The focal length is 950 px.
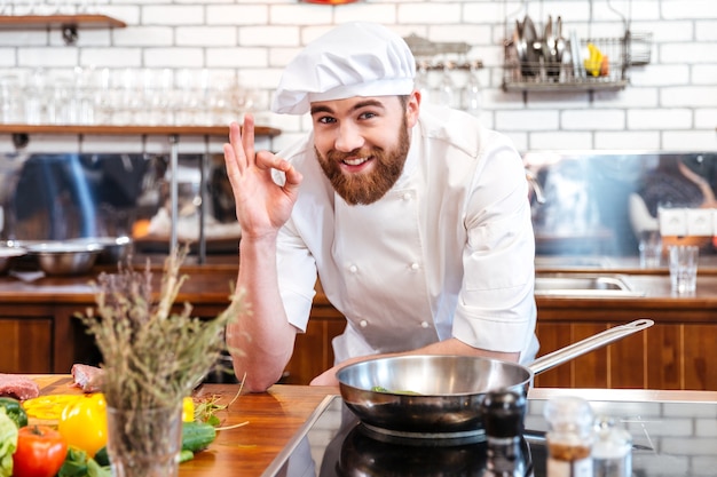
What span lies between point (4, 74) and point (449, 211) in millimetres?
2917

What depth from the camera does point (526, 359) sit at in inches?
111

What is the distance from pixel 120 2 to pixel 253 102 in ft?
2.79

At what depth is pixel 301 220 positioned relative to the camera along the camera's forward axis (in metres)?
2.67

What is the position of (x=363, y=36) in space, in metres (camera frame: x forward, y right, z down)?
(2.41, 0.01, -0.51)

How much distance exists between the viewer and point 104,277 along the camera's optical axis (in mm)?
1226

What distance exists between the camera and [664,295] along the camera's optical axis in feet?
11.9

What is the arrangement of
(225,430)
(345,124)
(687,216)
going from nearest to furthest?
(225,430)
(345,124)
(687,216)

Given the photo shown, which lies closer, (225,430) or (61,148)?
(225,430)

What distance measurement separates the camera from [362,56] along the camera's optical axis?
2336 millimetres

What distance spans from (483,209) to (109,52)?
2.70m

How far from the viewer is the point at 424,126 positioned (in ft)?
8.82

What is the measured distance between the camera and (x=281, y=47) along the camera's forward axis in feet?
14.7

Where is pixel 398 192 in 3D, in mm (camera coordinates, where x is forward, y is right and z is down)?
(2625, 109, -126)

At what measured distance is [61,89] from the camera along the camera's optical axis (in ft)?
14.7

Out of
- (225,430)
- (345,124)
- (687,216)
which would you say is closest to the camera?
(225,430)

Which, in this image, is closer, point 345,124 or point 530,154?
point 345,124

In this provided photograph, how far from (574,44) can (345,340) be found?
2.05 metres

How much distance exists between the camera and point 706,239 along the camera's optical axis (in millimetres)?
4293

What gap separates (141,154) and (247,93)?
64 centimetres

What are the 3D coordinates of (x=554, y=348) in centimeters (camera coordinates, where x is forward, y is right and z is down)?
(359, 74, 42)

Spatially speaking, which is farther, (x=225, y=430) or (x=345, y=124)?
(x=345, y=124)

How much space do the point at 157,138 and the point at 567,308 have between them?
7.02ft
